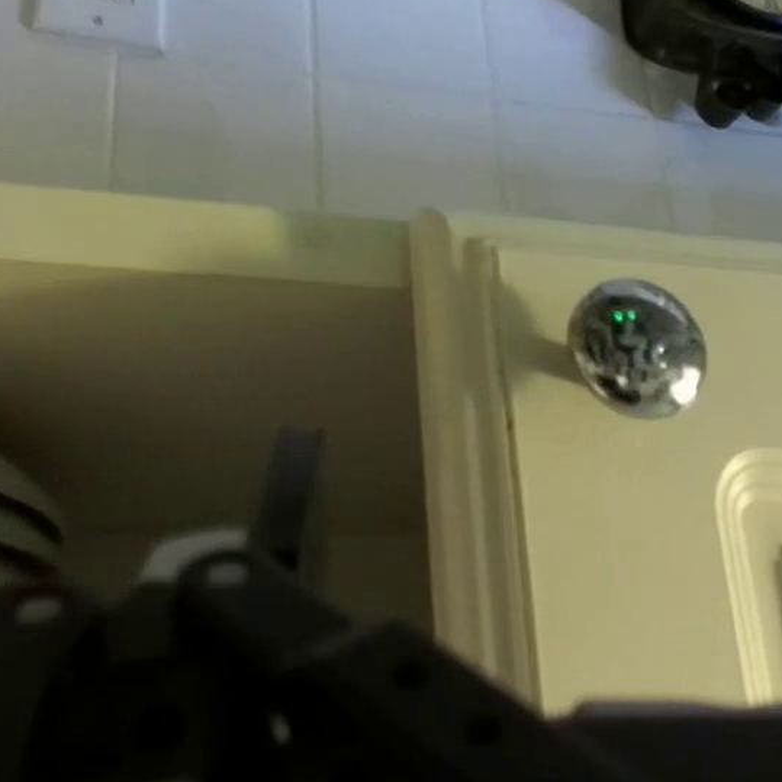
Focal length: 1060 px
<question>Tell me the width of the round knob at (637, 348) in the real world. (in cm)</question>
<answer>~2.9 cm.</answer>
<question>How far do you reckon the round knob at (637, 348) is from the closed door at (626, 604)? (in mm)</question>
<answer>~51 mm.</answer>
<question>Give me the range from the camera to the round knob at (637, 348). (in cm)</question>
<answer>~21.7 cm.</answer>
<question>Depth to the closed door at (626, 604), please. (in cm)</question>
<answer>~21.0 cm.</answer>
